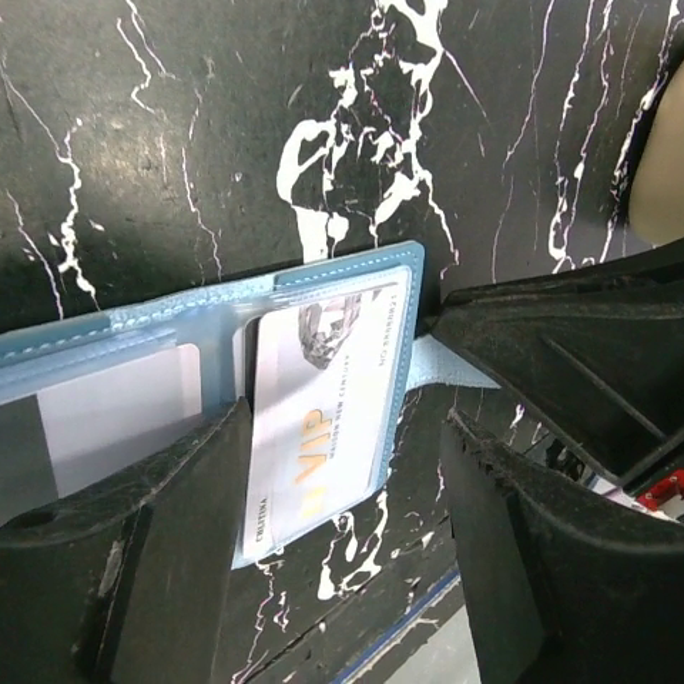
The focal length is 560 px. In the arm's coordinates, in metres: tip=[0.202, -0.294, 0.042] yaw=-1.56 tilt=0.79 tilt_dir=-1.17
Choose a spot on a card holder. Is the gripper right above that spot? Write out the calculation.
Card holder: pixel (20, 416)
Spot straight below the gripper: (299, 385)
Error right in the image ≈ -0.067 m
Error up in the image ≈ 0.025 m (measured in the arm's xy plane; from this camera angle, the point appears below the landing spot)
Image right, in the arm's axes = (cos(yaw), sin(yaw)) = (cos(-1.56), sin(-1.56)) = (0.011, -1.000)
Image up, in the arm's axes = (-sin(yaw), cos(yaw)) = (1.000, 0.011)
Move = error right · image right + error up · image up = -0.067 · (0.011, -1.000) + 0.025 · (1.000, 0.011) = (0.024, 0.067) m
New position = tip + move = (0.202, -0.294) + (0.024, 0.067) = (0.226, -0.227) m
Length of the move = √(0.024² + 0.067²) = 0.071 m
Lined up (within 0.02 m)? 0.071 ≥ 0.02, so no
